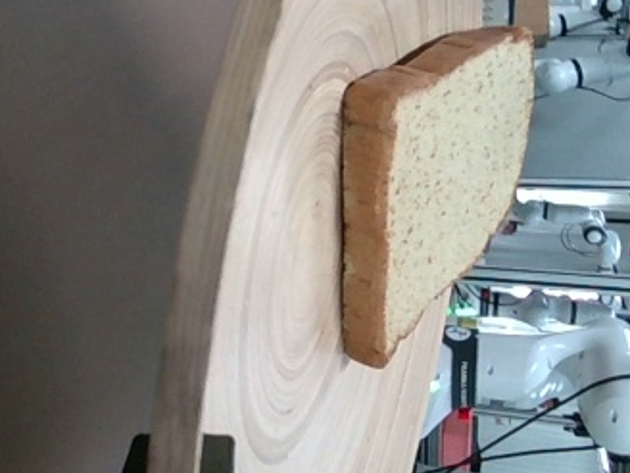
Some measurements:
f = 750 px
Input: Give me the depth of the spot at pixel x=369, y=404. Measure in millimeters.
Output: About 323 millimeters.
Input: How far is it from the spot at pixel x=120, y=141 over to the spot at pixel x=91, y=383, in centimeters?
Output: About 11.2 centimeters.
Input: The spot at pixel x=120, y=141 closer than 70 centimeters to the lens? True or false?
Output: True.
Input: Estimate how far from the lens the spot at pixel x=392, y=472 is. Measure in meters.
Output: About 0.357 meters.
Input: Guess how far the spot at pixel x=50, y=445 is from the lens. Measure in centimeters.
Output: About 30.0 centimeters.
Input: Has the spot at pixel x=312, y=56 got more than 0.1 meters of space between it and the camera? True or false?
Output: True.
